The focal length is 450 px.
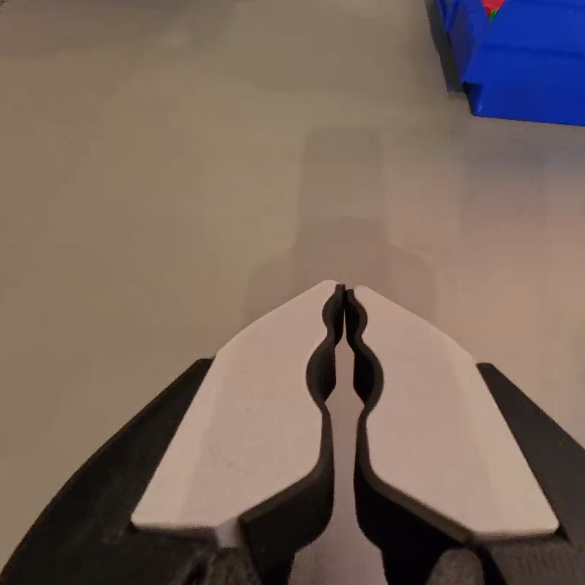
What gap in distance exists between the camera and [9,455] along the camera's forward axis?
17.7 centimetres

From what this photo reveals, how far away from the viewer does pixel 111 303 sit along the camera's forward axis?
21.5 cm

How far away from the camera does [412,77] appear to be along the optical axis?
326 millimetres

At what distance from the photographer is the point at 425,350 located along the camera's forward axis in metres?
0.10

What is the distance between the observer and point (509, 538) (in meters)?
0.06

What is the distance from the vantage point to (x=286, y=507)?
2.63 inches

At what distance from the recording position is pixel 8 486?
171 mm

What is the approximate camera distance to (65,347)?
0.20m

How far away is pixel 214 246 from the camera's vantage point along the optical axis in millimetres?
235
